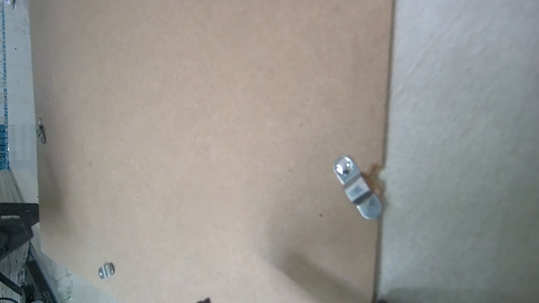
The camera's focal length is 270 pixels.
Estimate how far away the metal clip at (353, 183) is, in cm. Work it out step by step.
Physical span ≈ 2.4 cm
Edge pixels: (337, 159), (377, 218)
Apparent span = √((377 − 337)² + (218 − 159)²) = 71 px
Depth = focal length × physical span ÷ apparent span = 270 × 2.4 ÷ 71 = 9.1 cm
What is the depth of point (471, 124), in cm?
7.5
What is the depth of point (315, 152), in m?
0.101
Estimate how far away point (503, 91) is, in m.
0.070
